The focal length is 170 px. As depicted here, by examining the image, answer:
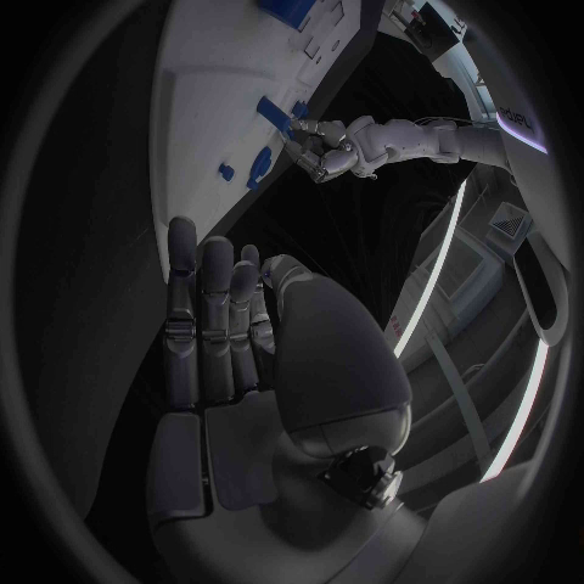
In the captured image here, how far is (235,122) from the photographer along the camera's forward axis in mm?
116

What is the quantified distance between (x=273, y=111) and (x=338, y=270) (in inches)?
31.93

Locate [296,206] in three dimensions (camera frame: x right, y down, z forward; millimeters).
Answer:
(41, -316, 720)

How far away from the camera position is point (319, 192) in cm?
75.5

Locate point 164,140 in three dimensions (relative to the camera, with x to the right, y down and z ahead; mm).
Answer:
(-74, -73, 67)

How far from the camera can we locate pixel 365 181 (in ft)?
2.75

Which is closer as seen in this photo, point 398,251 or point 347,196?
point 347,196

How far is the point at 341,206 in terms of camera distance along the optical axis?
817 millimetres

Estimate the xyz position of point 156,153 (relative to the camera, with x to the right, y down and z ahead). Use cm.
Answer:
(-8.7, -7.3, 7.3)

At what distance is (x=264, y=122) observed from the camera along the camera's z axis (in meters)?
0.17

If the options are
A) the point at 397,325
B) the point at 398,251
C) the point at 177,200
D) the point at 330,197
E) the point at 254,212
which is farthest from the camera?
the point at 397,325

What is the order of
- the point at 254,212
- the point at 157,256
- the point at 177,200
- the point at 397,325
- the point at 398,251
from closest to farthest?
the point at 177,200
the point at 157,256
the point at 254,212
the point at 398,251
the point at 397,325

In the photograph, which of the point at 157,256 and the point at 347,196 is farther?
the point at 347,196

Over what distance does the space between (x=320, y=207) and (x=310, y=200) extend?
62mm

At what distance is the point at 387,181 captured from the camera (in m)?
0.88

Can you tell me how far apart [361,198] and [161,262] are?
39.33 inches

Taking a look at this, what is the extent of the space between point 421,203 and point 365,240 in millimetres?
735

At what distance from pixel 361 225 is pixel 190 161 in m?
0.99

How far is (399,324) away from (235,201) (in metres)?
3.06

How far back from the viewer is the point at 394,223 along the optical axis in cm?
100.7

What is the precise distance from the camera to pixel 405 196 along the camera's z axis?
95.2 cm

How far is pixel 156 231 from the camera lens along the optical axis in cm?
12.5

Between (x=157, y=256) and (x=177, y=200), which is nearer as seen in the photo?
(x=177, y=200)
